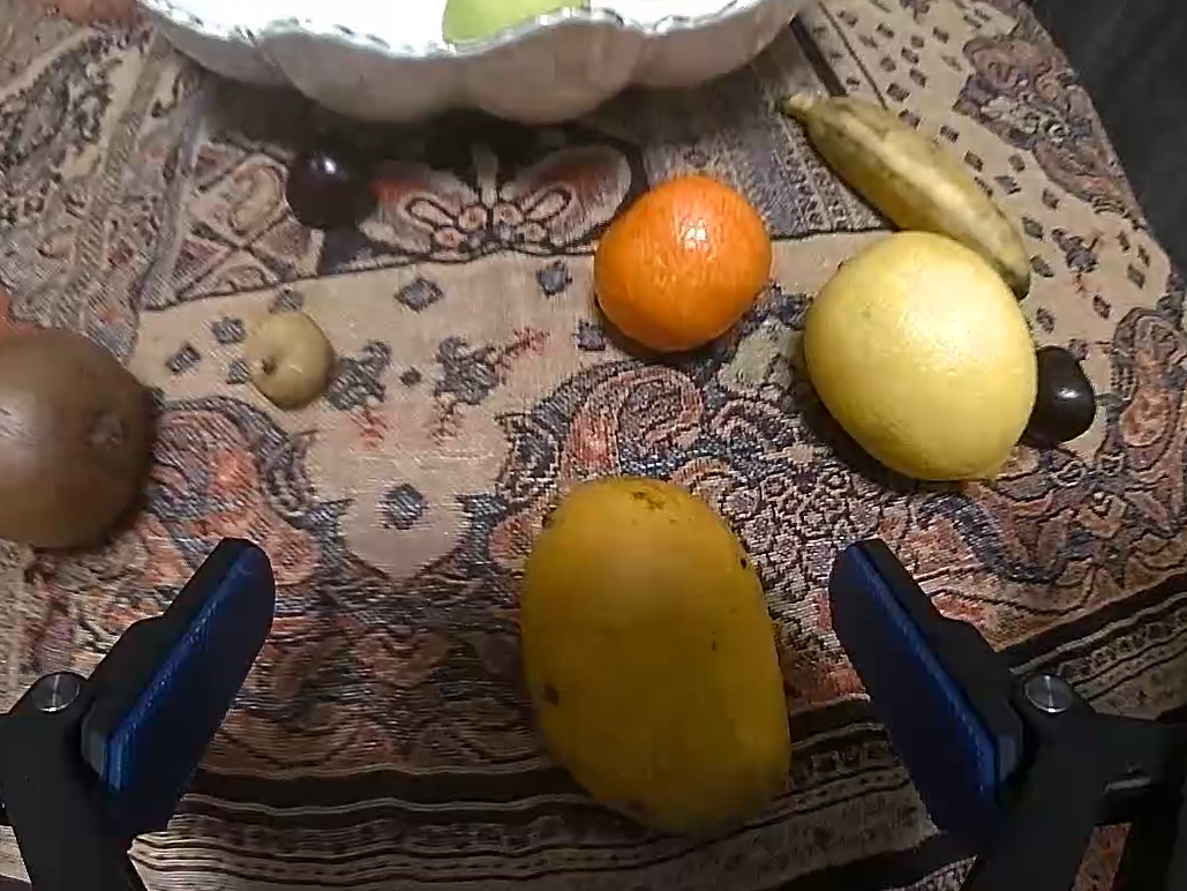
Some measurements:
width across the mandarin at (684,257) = 43 mm.
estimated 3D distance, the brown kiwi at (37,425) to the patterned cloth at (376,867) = 120 mm.
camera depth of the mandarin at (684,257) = 157 mm.
